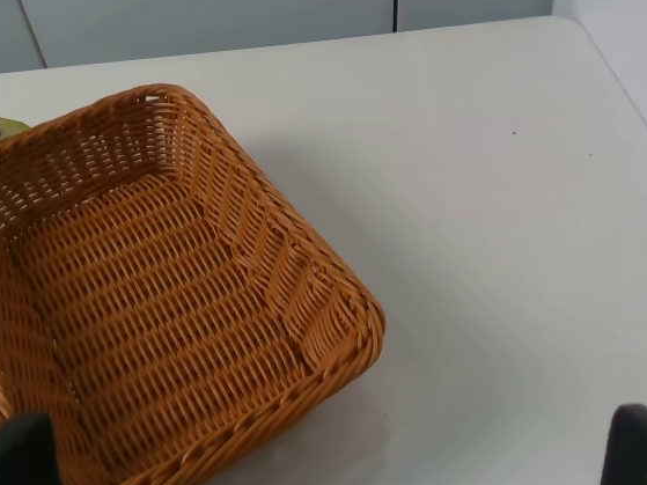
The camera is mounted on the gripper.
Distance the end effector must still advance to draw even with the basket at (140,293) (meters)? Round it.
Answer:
0.32 meters
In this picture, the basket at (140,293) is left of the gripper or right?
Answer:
left
